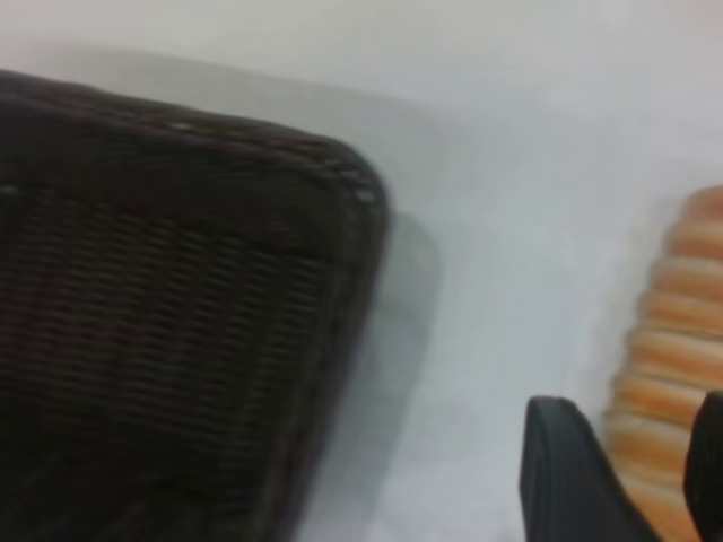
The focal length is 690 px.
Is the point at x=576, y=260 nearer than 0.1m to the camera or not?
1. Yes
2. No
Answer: 2.
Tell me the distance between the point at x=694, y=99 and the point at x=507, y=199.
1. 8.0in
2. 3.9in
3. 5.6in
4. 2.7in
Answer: 2.
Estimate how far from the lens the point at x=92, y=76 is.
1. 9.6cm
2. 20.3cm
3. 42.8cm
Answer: 3.
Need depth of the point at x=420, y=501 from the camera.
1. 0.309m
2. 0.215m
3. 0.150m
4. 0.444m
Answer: 1.
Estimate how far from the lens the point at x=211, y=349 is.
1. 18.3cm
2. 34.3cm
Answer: 2.
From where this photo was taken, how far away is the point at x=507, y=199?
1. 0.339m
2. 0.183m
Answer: 1.
